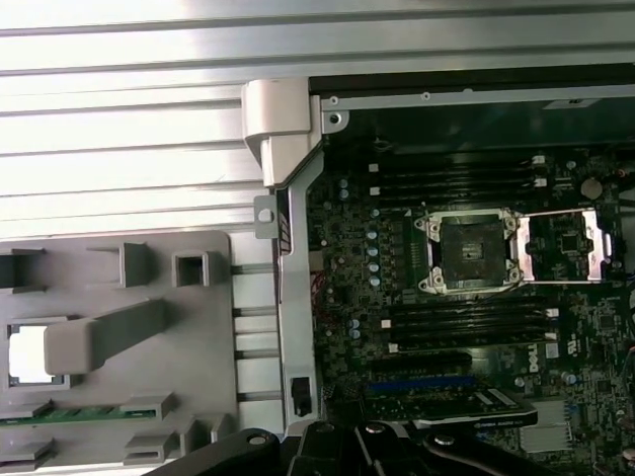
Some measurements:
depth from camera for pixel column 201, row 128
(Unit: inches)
Its depth is about 15.1 inches.

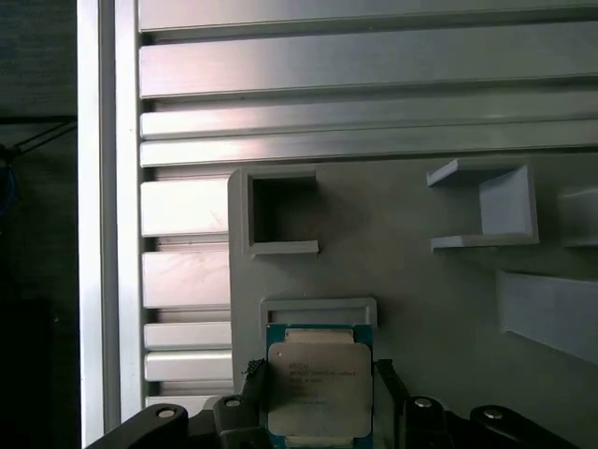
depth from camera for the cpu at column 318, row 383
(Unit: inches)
Its depth is about 5.9 inches.

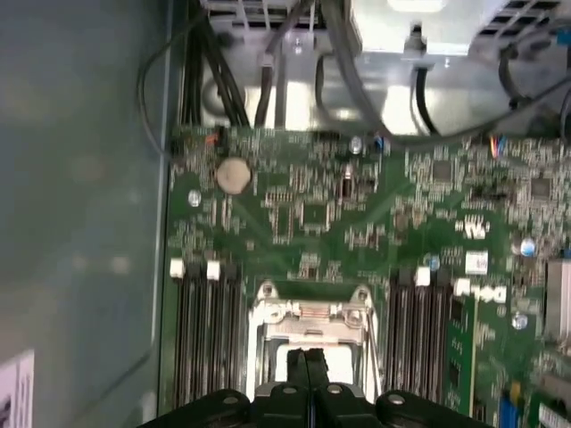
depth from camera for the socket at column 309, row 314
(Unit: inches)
Its depth is about 8.0 inches.

